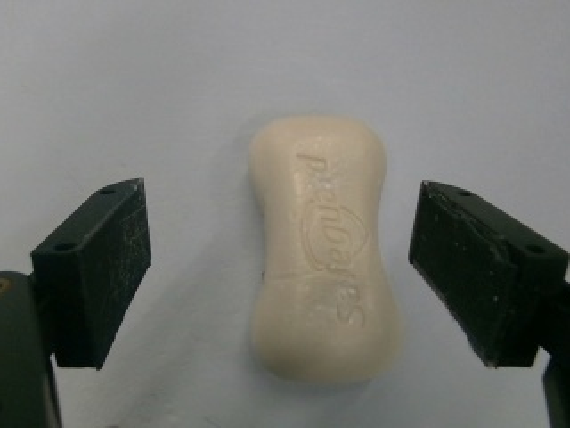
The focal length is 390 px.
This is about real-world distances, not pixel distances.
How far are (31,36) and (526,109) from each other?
8.73 inches

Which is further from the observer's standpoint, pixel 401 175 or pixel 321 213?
pixel 401 175

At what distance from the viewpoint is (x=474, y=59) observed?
181 mm

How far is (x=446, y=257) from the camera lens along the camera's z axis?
96 millimetres

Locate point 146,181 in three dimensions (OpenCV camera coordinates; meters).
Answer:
(-0.056, -0.013, 0.154)

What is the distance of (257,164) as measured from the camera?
0.455 ft

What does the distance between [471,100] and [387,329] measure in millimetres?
113

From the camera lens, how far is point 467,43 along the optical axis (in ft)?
0.598

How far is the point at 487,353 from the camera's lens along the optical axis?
3.23 inches

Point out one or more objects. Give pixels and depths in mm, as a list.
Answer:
- cream soap bar (321, 245): 125 mm

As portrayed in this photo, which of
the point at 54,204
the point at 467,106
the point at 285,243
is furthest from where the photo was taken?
the point at 467,106

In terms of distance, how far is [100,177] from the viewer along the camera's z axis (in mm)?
152

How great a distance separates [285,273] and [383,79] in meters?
0.103

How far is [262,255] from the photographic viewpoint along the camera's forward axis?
15.3cm

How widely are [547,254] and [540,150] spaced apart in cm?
12.4

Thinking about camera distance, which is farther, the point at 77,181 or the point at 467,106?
the point at 467,106

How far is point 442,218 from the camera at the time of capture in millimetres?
97

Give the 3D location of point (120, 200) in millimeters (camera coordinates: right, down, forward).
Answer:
(-39, -3, 89)
